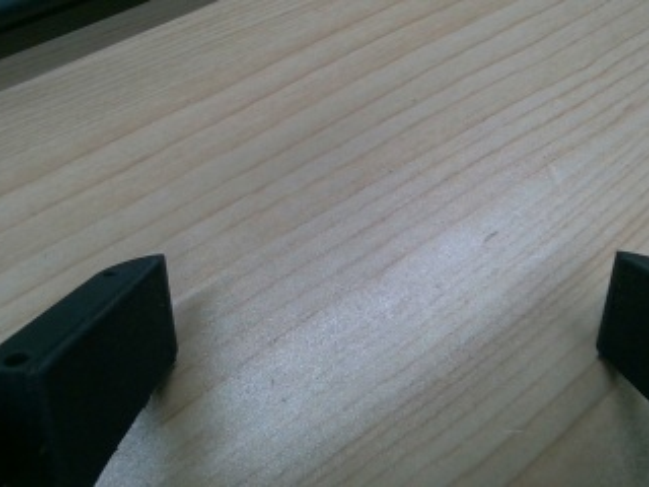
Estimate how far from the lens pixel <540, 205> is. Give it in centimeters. Roughly 12.0 cm.
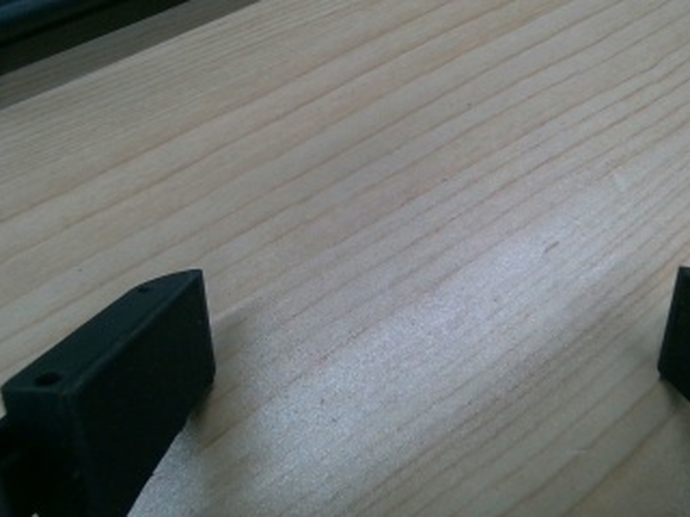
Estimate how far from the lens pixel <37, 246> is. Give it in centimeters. Roughly 12.5 cm.
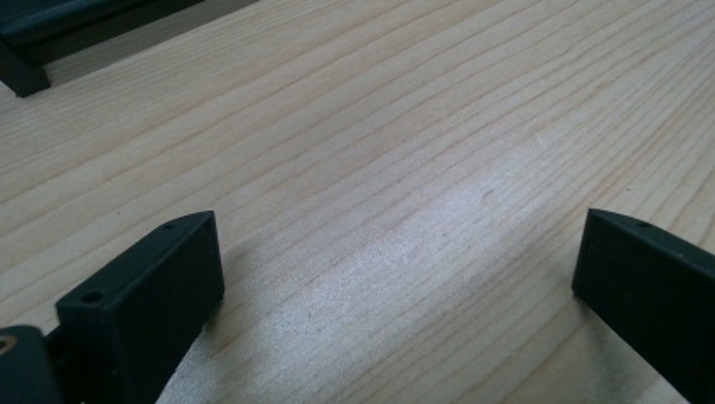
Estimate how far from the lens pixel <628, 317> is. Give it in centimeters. Roughly 7.5 cm.
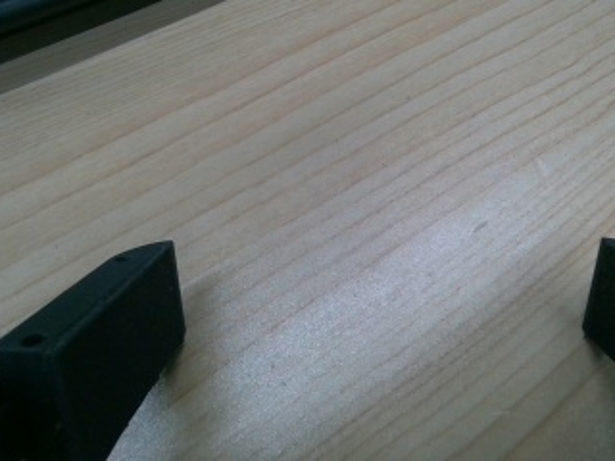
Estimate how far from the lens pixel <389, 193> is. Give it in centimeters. Roughly 12.0 cm.
